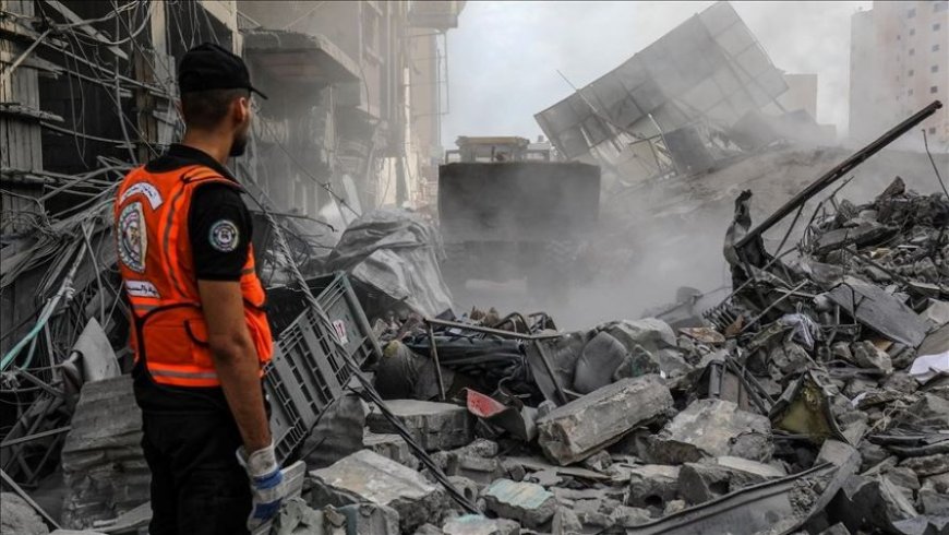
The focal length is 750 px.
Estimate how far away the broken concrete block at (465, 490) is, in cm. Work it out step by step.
Edge pixels: (448, 476), (476, 503)
Actual span ~ 18.9 cm
Span in the image = sqrt((476 - 448)**2 + (503 - 476)**2) = 39 px
Depth = focal length * actual span / span in the image = 750 * 18.9 / 39 = 363.5 cm
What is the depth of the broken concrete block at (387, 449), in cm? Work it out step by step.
Edge pixels: (363, 436), (418, 461)
Actual span ~ 30.6 cm
Span in the image = sqrt((418 - 363)**2 + (461 - 436)**2) = 60 px
Depth = focal length * actual span / span in the image = 750 * 30.6 / 60 = 382.5 cm
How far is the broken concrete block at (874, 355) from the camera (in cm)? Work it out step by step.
Edge pixels: (852, 344), (891, 372)
Actual span ~ 33.7 cm
Span in the image = sqrt((891 - 852)**2 + (372 - 344)**2) = 48 px
Depth = focal length * actual span / span in the image = 750 * 33.7 / 48 = 526.6 cm
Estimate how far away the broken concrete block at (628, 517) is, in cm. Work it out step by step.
Edge pixels: (609, 514), (651, 520)
Actual span ~ 19.0 cm
Span in the image = sqrt((651 - 609)**2 + (520 - 514)**2) = 42 px
Depth = focal length * actual span / span in the image = 750 * 19.0 / 42 = 339.3 cm
